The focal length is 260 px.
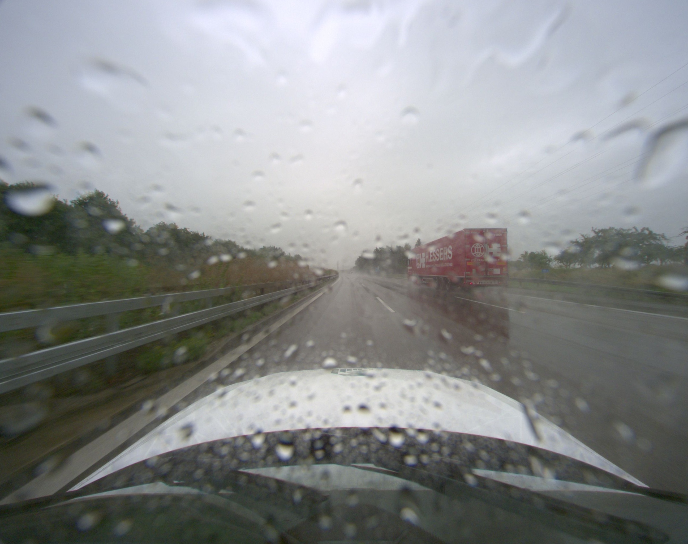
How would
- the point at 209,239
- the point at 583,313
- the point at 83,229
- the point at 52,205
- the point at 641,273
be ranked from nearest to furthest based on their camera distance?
1. the point at 583,313
2. the point at 641,273
3. the point at 52,205
4. the point at 83,229
5. the point at 209,239

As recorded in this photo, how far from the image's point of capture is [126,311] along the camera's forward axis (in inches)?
209

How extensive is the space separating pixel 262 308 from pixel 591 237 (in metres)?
39.5

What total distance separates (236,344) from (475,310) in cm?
1293

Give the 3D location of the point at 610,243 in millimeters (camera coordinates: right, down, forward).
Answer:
(30229, -3015, 29684)

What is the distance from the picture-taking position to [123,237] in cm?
3438

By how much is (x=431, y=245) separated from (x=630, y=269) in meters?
12.7

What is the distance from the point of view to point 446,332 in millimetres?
6392

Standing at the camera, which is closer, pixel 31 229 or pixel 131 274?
pixel 131 274

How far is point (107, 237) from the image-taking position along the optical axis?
3150 centimetres

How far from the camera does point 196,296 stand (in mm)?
7016

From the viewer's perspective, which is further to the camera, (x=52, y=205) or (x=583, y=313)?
(x=52, y=205)

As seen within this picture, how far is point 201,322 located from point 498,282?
1464 cm

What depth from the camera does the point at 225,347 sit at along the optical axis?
5.32 meters

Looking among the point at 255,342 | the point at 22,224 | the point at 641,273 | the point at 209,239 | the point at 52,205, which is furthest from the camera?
the point at 209,239

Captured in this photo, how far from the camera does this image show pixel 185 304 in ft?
22.8

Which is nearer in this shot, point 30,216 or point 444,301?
point 444,301

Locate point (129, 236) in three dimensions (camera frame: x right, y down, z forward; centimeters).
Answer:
(-3021, -461, 3545)

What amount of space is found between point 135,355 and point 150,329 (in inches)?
30.5

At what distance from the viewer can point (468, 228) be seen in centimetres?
1318

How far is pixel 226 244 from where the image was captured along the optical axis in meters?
61.9

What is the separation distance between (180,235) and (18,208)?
21377mm

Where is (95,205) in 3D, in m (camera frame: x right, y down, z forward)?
(-31.65, -8.00, 32.13)
